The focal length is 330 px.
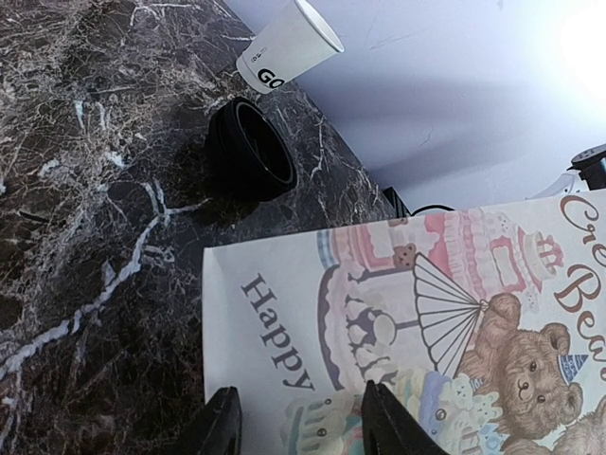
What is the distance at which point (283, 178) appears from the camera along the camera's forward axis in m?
0.275

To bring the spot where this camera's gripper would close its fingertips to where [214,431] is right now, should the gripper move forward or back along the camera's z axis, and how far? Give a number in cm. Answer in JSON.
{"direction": "back", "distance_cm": 2.4}

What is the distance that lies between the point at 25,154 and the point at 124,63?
12.5 cm

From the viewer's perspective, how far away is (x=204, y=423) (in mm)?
70

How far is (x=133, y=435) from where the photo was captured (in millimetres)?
120

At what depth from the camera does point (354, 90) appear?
56.4 centimetres

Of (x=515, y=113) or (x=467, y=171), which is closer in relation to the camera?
(x=515, y=113)

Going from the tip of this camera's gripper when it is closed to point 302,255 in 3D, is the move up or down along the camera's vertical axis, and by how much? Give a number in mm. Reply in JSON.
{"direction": "up", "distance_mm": 44}

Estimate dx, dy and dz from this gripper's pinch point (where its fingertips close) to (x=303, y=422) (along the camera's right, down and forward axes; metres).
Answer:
(0.000, 0.011, 0.004)

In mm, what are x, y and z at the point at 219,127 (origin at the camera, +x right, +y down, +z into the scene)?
(-57, -76, 231)

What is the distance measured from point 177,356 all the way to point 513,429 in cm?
16.3

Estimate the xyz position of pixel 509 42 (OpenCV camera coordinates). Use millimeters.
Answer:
(394, -341, 437)

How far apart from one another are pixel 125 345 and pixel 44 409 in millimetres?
54

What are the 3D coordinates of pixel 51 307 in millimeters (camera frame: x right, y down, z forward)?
(-112, 36, 118)

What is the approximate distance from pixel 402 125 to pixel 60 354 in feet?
2.072

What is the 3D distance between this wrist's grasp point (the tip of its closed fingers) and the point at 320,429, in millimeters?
14

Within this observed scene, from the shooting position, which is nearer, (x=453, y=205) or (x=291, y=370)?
(x=291, y=370)

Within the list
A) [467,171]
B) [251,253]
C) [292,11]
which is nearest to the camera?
[251,253]

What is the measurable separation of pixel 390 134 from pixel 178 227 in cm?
51.9

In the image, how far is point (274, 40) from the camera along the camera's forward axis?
321 millimetres

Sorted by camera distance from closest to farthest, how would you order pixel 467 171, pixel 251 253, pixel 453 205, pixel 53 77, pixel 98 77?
pixel 251 253 → pixel 53 77 → pixel 98 77 → pixel 467 171 → pixel 453 205

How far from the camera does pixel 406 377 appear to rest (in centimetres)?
9.8

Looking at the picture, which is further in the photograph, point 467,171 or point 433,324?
point 467,171

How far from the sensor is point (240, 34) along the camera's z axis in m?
0.416

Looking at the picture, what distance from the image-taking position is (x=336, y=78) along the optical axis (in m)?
0.555

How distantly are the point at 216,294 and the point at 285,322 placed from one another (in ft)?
0.102

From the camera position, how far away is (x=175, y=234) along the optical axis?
0.645 ft
